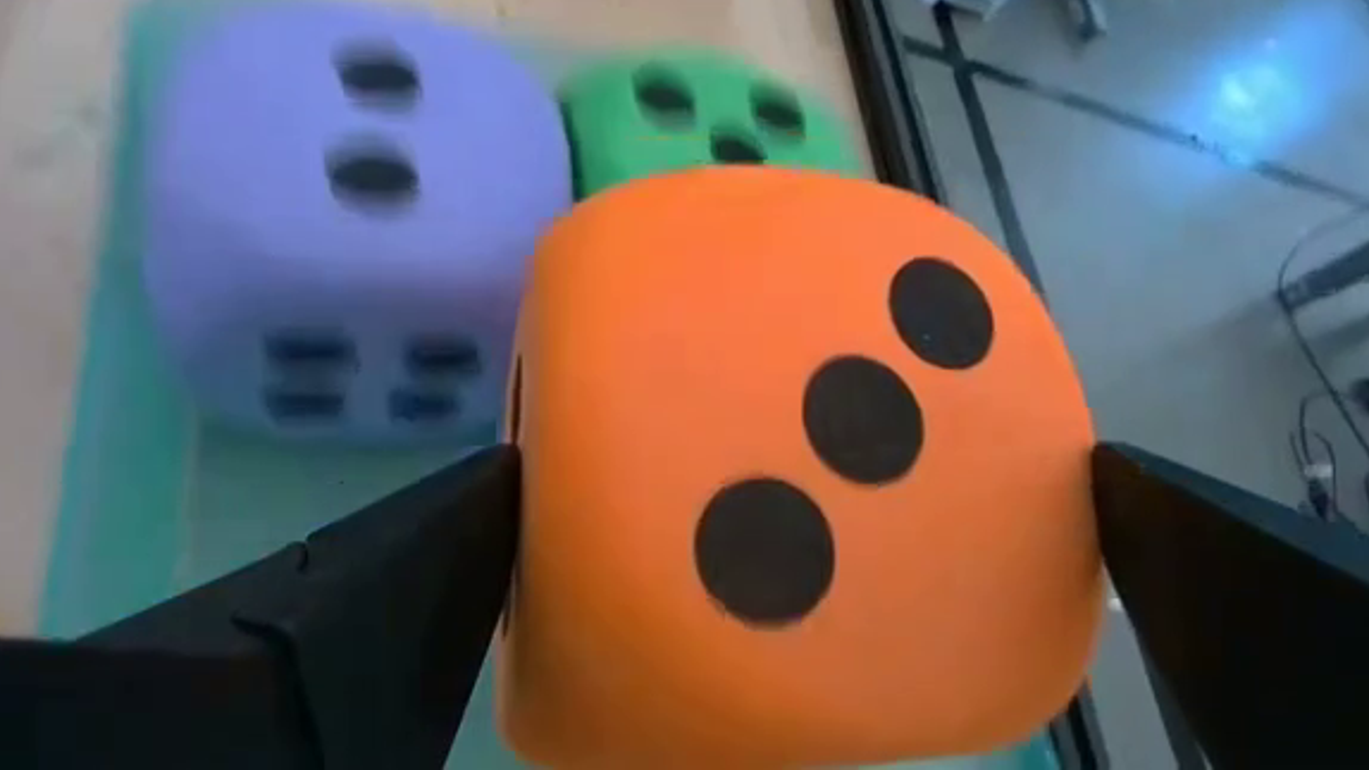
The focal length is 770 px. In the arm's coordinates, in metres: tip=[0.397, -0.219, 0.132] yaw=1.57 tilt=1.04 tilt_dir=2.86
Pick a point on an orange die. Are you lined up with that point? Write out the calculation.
Orange die: at (807, 587)
Spot straight below the gripper: (805, 478)
Gap right in the picture ≈ -0.007 m
Gap up in the picture ≈ -0.020 m
Picture right, in the arm's axes = (cos(yaw), sin(yaw)) = (cos(1.57), sin(1.57)) = (0.001, 1.000)
Picture up, in the arm's axes = (-sin(yaw), cos(yaw)) = (-1.000, 0.001)
Move = gap right × picture right + gap up × picture up = -0.007 × (0.001, 1.000) + (-0.020) × (-1.000, 0.001) = (0.020, -0.007) m
Target = tip + move = (0.397, -0.219) + (0.020, -0.007) = (0.417, -0.226) m
Distance to move = √(0.020² + (-0.007)²) = 0.021 m
Lined up (within 0.02 m)? 0.021 ≥ 0.02, so no
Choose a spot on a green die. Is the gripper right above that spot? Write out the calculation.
Green die: at (668, 110)
Spot straight below the gripper: (805, 478)
Gap right in the picture ≈ -0.014 m
Gap up in the picture ≈ 0.112 m
Picture right, in the arm's axes = (cos(yaw), sin(yaw)) = (cos(1.57), sin(1.57)) = (0.001, 1.000)
Picture up, in the arm's axes = (-sin(yaw), cos(yaw)) = (-1.000, 0.001)
Move = gap right × picture right + gap up × picture up = -0.014 × (0.001, 1.000) + 0.112 × (-1.000, 0.001) = (-0.112, -0.014) m
Target = tip + move = (0.397, -0.219) + (-0.112, -0.014) = (0.285, -0.233) m
Distance to move = √((-0.112)² + (-0.014)²) = 0.113 m
Lined up (within 0.02 m)? 0.113 ≥ 0.02, so no
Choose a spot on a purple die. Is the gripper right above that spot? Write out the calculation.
Purple die: at (356, 196)
Spot straight below the gripper: (805, 478)
Gap right in the picture ≈ -0.073 m
Gap up in the picture ≈ 0.061 m
Picture right, in the arm's axes = (cos(yaw), sin(yaw)) = (cos(1.57), sin(1.57)) = (0.001, 1.000)
Picture up, in the arm's axes = (-sin(yaw), cos(yaw)) = (-1.000, 0.001)
Move = gap right × picture right + gap up × picture up = -0.073 × (0.001, 1.000) + 0.061 × (-1.000, 0.001) = (-0.061, -0.073) m
Target = tip + move = (0.397, -0.219) + (-0.061, -0.073) = (0.336, -0.292) m
Distance to move = √((-0.061)² + (-0.073)²) = 0.095 m
Lined up (within 0.02 m)? 0.095 ≥ 0.02, so no
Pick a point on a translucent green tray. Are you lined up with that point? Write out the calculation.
Translucent green tray: at (191, 497)
Spot straight below the gripper: (805, 478)
Gap right in the picture ≈ -0.096 m
Gap up in the picture ≈ 0.029 m (measured parallel to the ground, though from here the point appears below the landing spot)
Picture right, in the arm's axes = (cos(yaw), sin(yaw)) = (cos(1.57), sin(1.57)) = (0.001, 1.000)
Picture up, in the arm's axes = (-sin(yaw), cos(yaw)) = (-1.000, 0.001)
Move = gap right × picture right + gap up × picture up = -0.096 × (0.001, 1.000) + 0.029 × (-1.000, 0.001) = (-0.029, -0.096) m
Target = tip + move = (0.397, -0.219) + (-0.029, -0.096) = (0.368, -0.315) m
Distance to move = √((-0.029)² + (-0.096)²) = 0.100 m
Lined up (within 0.02 m)? 0.100 ≥ 0.02, so no
